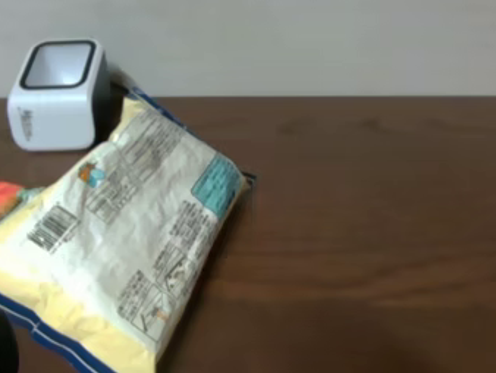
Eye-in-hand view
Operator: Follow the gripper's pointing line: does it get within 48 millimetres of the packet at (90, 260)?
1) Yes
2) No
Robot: 2)
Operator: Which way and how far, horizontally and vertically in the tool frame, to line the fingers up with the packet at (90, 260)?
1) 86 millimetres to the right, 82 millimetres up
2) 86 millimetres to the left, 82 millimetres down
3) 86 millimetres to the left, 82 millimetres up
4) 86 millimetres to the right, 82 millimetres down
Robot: 2)
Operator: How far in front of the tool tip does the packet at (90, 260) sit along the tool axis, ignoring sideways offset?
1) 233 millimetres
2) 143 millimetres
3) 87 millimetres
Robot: 2)
